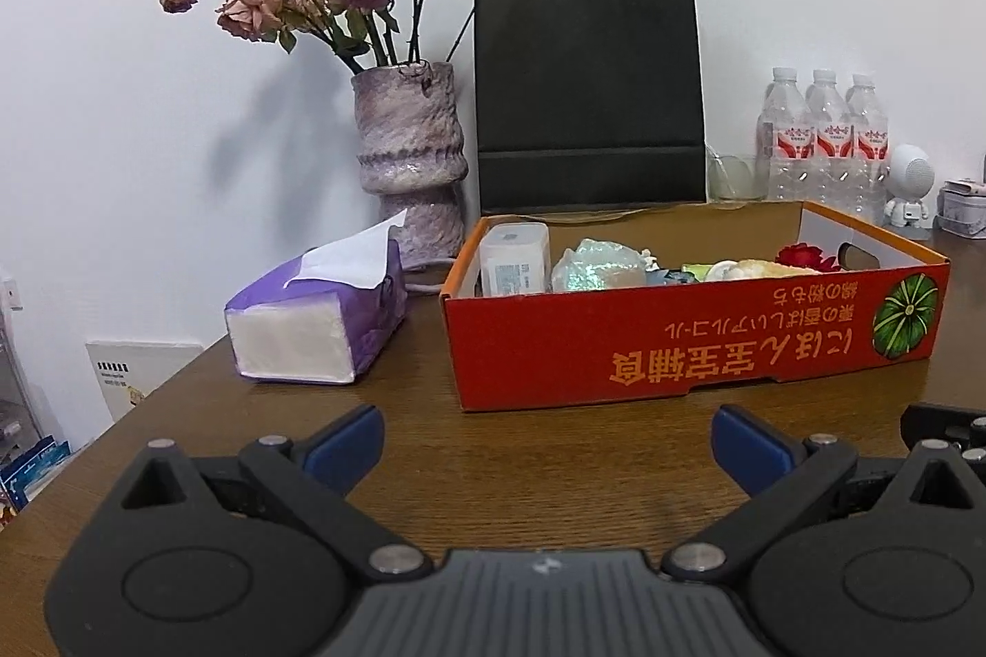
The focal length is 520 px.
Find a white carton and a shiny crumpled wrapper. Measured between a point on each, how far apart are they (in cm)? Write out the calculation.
White carton: pixel (514, 260), depth ≈ 31.9 cm
Shiny crumpled wrapper: pixel (597, 267), depth ≈ 29.9 cm
Difference in the image plane ≈ 5.0 cm
Depth difference = 31.9 − 29.9 = 2.0 cm
Distance = √(difference in the image plane² + depth difference²) = √(5.0² + 2.0²) = 5.4 cm
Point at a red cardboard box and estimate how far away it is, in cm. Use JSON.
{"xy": [690, 350], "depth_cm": 27.4}
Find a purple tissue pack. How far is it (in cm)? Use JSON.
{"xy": [321, 319], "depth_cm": 30.8}
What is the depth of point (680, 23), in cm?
49.7
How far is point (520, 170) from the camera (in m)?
0.555
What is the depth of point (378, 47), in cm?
51.3
